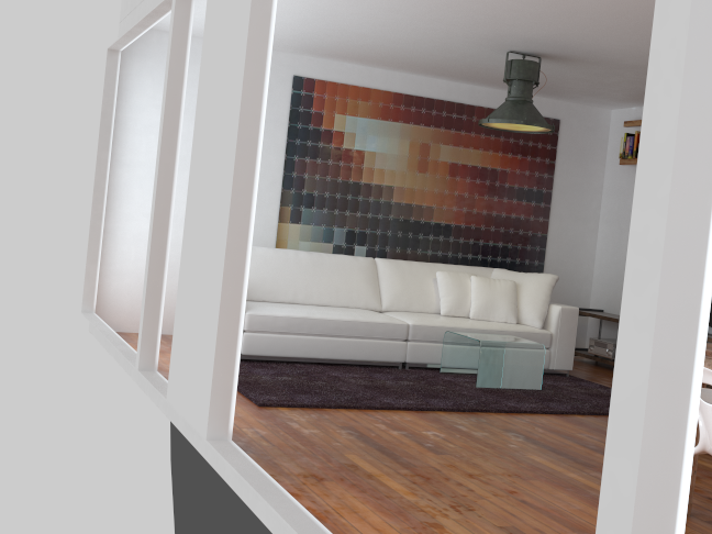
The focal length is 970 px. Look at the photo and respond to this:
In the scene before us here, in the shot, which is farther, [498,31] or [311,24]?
[311,24]

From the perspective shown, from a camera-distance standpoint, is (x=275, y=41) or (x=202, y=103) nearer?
(x=202, y=103)

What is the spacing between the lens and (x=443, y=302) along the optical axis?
26.4 ft

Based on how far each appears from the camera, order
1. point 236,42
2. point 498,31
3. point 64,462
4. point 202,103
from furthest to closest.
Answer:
point 64,462, point 498,31, point 202,103, point 236,42

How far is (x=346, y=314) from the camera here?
7.35 meters

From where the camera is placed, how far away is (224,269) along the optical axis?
3897 millimetres

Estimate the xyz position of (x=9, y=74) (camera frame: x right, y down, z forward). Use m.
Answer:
(-3.15, -1.75, 8.84)

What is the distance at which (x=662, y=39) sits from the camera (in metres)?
1.55

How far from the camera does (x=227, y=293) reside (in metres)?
3.91

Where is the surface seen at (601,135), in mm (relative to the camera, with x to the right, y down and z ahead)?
(2461, -1317, 9724)

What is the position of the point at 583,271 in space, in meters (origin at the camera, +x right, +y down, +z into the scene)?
(2.29, 0.05, 9.77)

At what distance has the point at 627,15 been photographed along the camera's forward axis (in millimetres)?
5805

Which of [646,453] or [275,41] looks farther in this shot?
[275,41]

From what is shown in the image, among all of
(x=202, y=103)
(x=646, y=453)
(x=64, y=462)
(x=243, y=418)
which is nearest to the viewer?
(x=646, y=453)

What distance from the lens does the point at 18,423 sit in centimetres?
846

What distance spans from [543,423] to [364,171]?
11.5 ft

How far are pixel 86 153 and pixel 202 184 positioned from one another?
5.39 metres

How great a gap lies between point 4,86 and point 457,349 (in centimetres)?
476

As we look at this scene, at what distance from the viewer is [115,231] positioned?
26.2 ft

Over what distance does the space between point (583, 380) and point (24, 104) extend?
5.57 m

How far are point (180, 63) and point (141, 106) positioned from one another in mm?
2792

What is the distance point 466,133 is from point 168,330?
3.29 metres

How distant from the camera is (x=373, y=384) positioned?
21.8 feet
